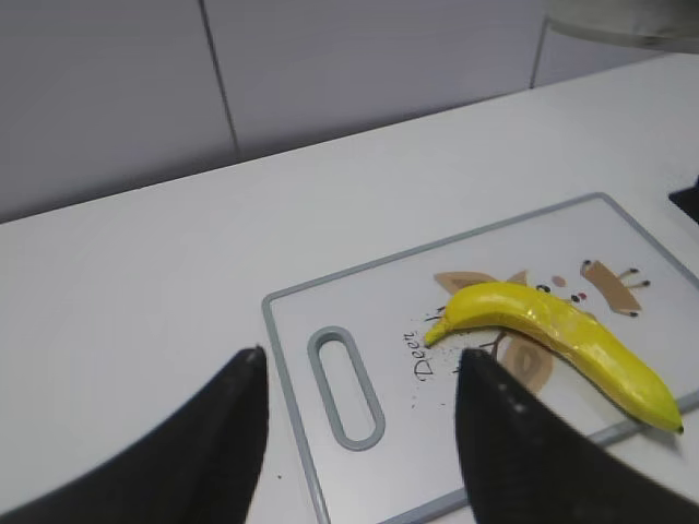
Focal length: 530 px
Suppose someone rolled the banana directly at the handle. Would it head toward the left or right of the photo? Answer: left
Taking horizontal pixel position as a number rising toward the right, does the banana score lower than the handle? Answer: no
